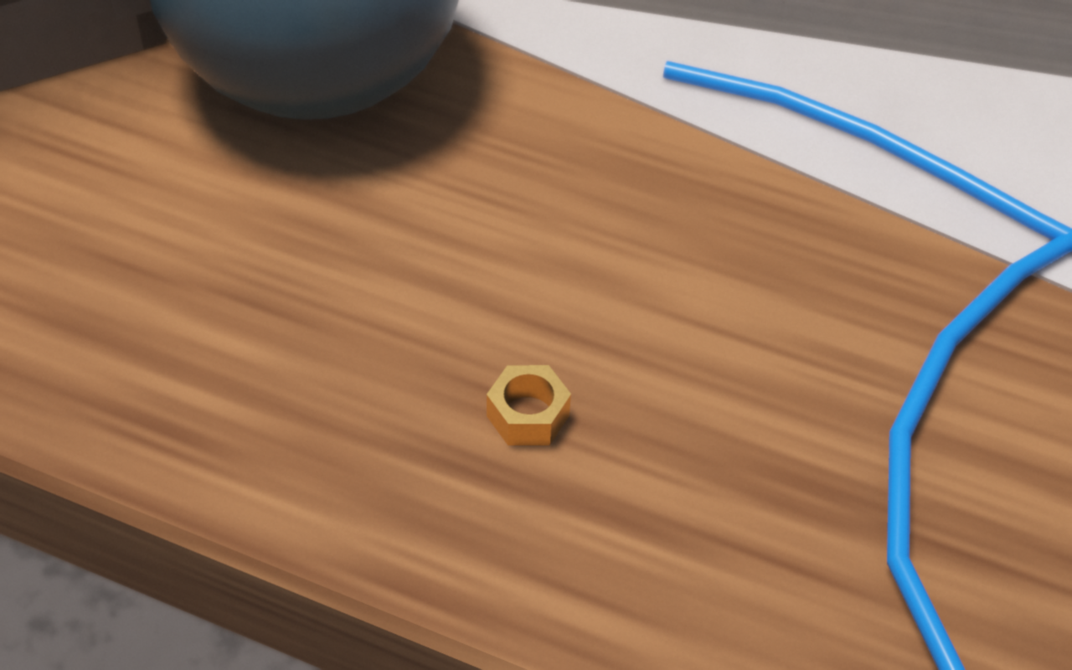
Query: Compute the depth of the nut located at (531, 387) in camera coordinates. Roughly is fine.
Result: Close to 275 millimetres.
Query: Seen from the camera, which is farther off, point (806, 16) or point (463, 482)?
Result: Farther: point (806, 16)
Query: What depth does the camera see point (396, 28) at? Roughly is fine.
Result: The camera is 288 millimetres from point (396, 28).
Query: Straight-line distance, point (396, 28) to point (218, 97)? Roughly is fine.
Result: That's roughly 56 millimetres.
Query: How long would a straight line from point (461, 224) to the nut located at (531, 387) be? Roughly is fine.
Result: Approximately 45 millimetres.
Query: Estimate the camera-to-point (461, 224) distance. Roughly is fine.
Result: 304 millimetres from the camera.
